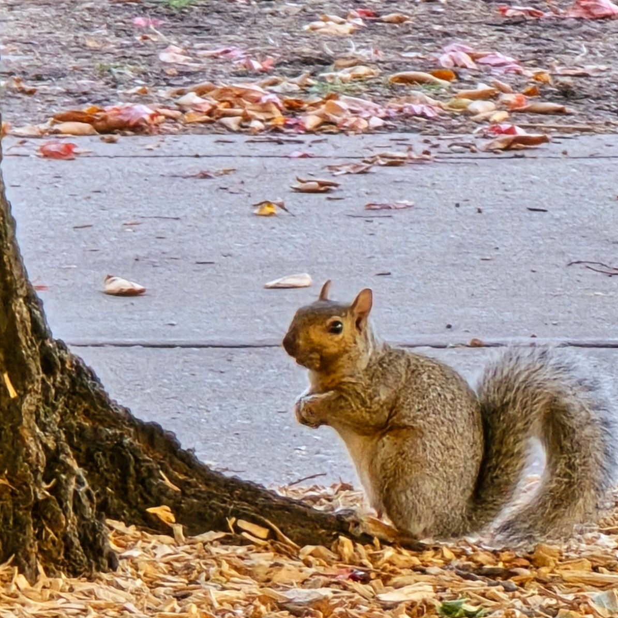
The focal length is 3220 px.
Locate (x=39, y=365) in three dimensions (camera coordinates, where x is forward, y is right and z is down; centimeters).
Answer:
(683, -57, 12)

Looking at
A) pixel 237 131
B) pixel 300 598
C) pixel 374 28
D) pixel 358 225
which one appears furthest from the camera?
pixel 374 28

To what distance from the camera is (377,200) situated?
14.9m

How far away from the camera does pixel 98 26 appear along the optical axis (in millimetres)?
20967

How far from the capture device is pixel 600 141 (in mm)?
16776

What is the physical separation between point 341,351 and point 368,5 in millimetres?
13677

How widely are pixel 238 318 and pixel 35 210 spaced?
9.43ft

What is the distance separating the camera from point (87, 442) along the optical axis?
7348 millimetres

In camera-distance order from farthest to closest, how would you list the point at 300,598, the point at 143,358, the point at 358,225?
the point at 358,225
the point at 143,358
the point at 300,598

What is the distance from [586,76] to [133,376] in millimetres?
8505

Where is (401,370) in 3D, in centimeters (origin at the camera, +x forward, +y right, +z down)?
(809, 23, 15)

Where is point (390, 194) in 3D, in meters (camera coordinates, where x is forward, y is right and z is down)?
(15.06, 0.38, -0.54)

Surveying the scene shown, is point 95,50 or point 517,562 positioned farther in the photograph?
point 95,50

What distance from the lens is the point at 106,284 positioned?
494 inches

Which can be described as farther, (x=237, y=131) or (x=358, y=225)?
(x=237, y=131)

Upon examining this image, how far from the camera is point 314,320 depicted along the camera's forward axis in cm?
813

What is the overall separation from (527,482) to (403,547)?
3.46 feet

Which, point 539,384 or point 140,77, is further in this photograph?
point 140,77

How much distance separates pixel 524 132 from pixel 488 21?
4.09m

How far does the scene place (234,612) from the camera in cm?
659

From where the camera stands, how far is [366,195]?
15.1m

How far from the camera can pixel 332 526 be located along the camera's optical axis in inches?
302

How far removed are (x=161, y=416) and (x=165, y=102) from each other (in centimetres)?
789
